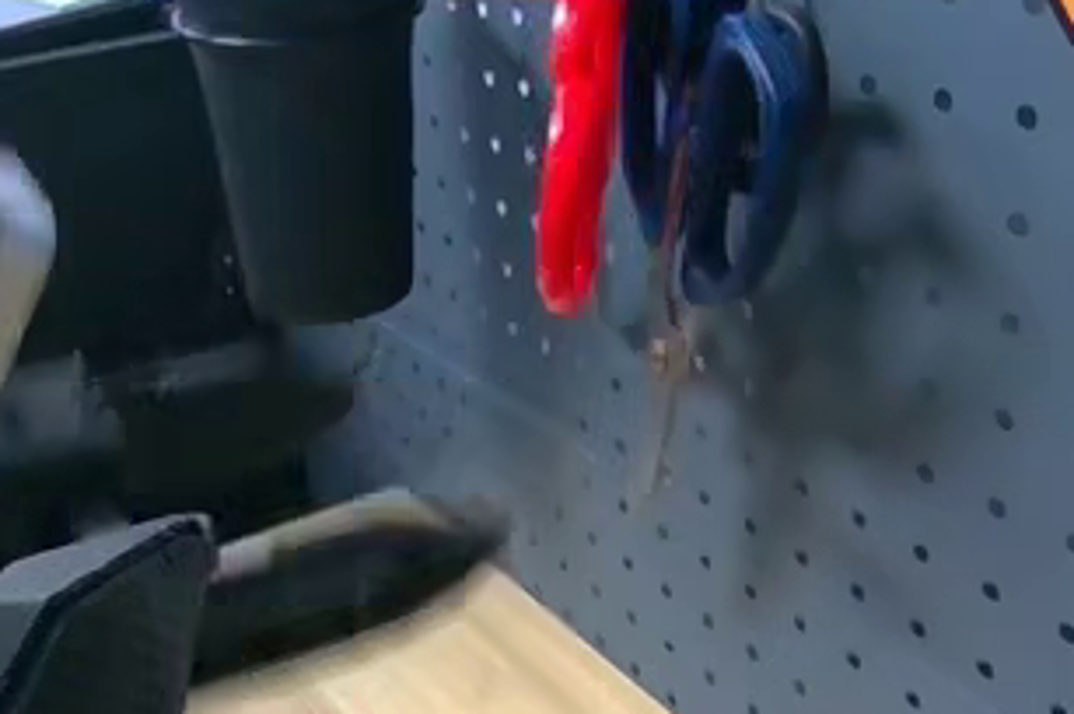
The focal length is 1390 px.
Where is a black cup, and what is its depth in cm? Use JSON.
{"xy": [302, 68], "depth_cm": 42.5}
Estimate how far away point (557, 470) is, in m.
0.53
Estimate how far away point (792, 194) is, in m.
0.31
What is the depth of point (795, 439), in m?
0.39
